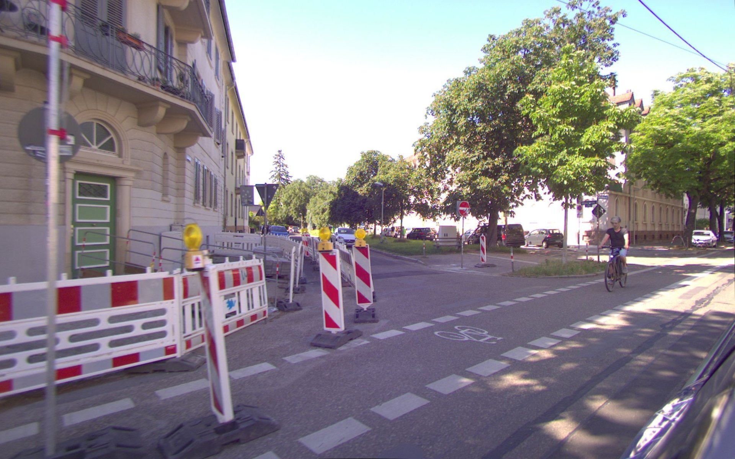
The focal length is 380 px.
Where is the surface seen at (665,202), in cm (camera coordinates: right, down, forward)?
(3146, -230, 3954)

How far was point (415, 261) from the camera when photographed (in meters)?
17.5

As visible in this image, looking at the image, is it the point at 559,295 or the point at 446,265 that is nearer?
the point at 559,295

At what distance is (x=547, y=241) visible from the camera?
29941 millimetres

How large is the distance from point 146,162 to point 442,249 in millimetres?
15084

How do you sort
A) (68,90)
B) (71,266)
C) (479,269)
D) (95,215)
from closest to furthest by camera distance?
(68,90), (71,266), (95,215), (479,269)

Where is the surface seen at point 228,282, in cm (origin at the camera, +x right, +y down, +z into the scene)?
(-192, 78, 543)

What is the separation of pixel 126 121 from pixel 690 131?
3506 centimetres

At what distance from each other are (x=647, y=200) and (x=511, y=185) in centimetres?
2313

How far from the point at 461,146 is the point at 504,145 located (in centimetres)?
247

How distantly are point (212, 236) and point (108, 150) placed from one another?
9.87 meters

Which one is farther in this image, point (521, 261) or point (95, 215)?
point (521, 261)

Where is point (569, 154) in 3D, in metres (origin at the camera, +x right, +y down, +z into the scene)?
(7.01, -2.30, 12.86)

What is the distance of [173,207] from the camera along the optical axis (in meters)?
12.4

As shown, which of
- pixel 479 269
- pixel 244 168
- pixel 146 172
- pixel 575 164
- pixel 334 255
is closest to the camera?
pixel 334 255

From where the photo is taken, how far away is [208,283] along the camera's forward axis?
4.96m

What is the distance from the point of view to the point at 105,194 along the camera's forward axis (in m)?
9.09

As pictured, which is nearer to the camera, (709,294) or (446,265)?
(709,294)

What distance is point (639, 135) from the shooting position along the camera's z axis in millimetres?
27365

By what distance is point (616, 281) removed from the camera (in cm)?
967

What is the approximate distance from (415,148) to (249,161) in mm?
32088

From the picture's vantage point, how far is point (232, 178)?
3145 cm

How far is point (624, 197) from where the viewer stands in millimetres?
30878
